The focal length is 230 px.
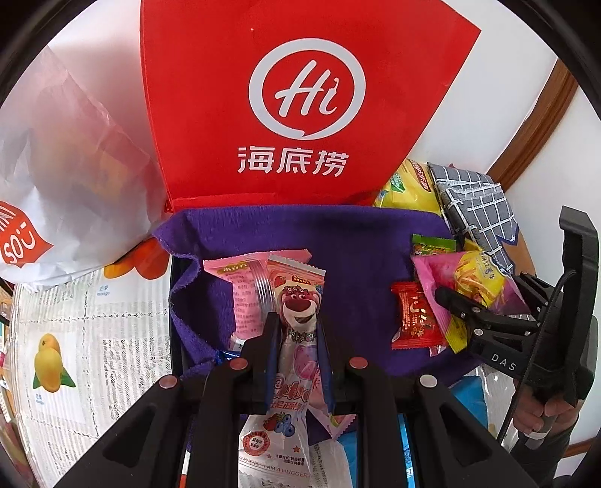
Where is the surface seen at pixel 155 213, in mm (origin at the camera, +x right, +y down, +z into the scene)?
(-146, -49, 203)

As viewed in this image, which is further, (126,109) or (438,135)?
(438,135)

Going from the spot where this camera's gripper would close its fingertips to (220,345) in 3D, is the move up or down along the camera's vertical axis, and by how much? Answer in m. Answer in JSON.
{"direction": "down", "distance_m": 0.035}

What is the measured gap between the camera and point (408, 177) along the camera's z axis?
28.9cm

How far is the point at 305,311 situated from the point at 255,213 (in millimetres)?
133

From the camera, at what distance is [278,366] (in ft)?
0.311

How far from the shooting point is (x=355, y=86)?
127 millimetres

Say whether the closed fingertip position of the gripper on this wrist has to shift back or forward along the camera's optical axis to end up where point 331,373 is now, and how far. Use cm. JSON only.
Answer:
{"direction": "back", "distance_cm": 6.0}

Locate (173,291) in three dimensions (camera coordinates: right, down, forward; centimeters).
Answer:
(-9.0, 2.2, 15.1)

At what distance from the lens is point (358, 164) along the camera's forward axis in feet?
0.643

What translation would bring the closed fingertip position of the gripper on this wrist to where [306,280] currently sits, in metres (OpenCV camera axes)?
(0.006, -0.024, 0.001)

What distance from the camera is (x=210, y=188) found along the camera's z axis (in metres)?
0.190

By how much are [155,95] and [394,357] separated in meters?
0.294

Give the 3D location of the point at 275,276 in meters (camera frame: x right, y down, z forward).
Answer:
(-0.012, 0.009, 0.133)

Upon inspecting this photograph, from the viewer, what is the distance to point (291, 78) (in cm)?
11.7

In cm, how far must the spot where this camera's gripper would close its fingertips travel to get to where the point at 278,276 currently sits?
2.8

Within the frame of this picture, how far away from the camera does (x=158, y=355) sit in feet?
0.532

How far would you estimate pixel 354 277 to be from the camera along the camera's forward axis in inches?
9.31

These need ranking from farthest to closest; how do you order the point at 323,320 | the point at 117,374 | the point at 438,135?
1. the point at 438,135
2. the point at 117,374
3. the point at 323,320

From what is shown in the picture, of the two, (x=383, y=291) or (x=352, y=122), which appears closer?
(x=352, y=122)

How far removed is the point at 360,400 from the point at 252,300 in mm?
98

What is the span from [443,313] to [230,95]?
0.799ft

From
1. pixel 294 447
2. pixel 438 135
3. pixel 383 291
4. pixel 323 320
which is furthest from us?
pixel 438 135

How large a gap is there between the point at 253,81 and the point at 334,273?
0.617 ft

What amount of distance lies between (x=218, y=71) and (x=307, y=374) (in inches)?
6.98

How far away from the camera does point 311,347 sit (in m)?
0.102

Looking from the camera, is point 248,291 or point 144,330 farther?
point 144,330
